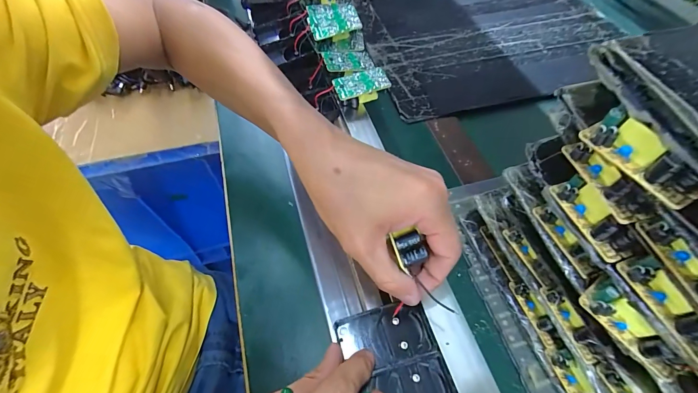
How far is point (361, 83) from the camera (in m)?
0.379
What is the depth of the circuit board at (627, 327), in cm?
20.9
